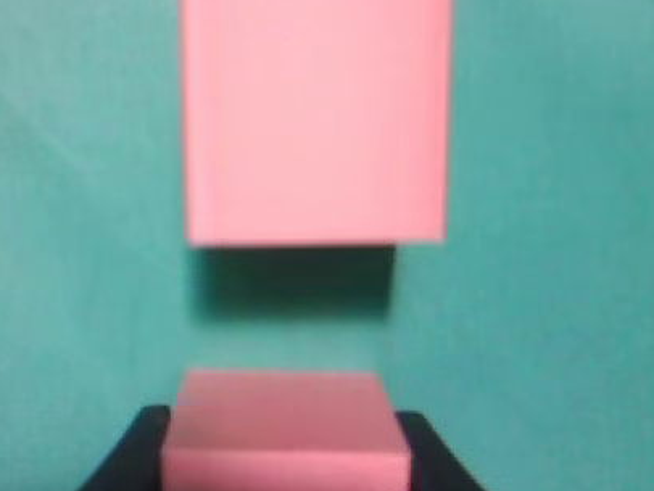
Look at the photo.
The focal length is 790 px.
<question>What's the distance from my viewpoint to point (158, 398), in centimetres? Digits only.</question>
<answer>12.1</answer>
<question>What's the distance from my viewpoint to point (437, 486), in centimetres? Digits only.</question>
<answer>9.4</answer>
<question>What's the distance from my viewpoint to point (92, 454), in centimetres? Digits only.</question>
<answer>12.2</answer>
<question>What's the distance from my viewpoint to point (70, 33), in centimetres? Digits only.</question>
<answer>10.9</answer>
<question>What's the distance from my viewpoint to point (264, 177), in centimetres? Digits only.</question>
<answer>8.9</answer>
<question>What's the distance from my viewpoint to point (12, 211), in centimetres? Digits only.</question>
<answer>11.4</answer>
